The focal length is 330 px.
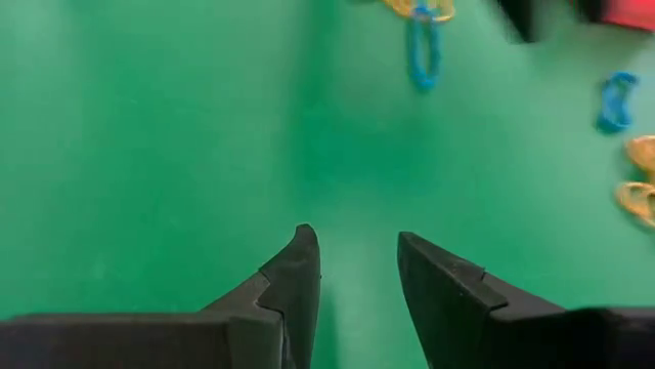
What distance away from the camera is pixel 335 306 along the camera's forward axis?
0.499ft

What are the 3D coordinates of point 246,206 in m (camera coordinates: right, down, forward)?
(-0.043, 0.010, 0.166)

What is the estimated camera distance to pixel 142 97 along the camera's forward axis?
0.598ft

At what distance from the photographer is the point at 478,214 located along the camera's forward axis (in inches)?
7.59

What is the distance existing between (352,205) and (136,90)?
136 mm

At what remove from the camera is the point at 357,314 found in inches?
6.01

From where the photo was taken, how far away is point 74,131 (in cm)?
16.5

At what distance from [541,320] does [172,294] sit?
138mm

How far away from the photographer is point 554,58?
11.26 inches

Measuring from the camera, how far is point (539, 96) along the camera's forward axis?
25.6 centimetres

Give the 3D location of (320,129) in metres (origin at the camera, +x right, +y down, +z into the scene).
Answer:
(-0.006, -0.034, 0.197)

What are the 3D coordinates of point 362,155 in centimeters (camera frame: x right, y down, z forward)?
(1.8, -1.8, 19.5)

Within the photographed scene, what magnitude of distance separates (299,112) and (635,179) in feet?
0.795

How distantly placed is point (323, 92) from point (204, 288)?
0.134 m

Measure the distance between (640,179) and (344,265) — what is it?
0.762 ft

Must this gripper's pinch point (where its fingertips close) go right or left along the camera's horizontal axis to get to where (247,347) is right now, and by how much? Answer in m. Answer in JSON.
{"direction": "left", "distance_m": 0.020}

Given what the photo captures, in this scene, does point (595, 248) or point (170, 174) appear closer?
point (170, 174)

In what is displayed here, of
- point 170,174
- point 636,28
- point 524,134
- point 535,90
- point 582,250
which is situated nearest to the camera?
point 170,174

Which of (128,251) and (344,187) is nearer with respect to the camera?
(128,251)

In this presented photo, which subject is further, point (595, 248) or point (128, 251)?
point (595, 248)

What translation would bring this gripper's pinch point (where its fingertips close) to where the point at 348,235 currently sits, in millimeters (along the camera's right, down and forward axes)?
(-2, 6, 61)

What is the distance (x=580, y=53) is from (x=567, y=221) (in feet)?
0.620

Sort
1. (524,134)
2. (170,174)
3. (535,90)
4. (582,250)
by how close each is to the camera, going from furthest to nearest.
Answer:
1. (535,90)
2. (524,134)
3. (582,250)
4. (170,174)

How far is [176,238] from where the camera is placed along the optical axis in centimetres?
15.2

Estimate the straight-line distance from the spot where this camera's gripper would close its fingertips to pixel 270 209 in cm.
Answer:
7.2

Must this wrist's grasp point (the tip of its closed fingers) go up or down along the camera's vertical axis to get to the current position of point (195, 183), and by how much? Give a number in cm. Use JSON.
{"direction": "up", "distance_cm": 2.0}

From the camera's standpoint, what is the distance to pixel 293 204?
0.562 ft
